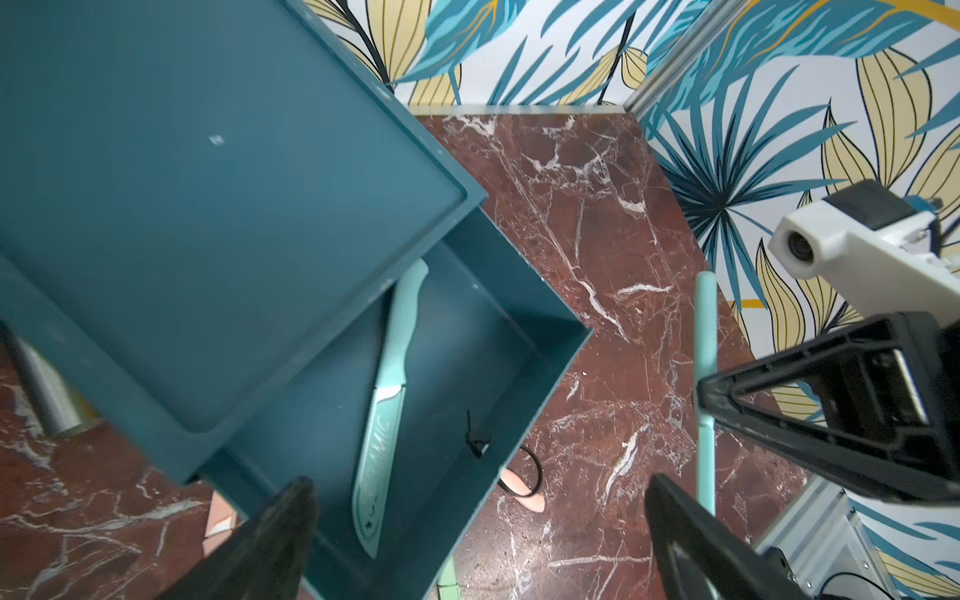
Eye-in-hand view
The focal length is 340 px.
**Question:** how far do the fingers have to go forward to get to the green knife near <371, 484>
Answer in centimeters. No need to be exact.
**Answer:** 6

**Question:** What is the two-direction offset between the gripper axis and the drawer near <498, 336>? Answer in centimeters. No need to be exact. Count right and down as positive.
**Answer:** (1, 5)

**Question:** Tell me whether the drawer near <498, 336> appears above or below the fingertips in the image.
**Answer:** above

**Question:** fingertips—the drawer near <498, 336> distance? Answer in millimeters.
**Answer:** 161

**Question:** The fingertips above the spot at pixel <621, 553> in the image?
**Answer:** yes

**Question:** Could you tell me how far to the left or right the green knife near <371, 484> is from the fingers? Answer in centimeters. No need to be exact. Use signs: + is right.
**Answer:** -6

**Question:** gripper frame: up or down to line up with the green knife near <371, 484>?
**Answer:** down

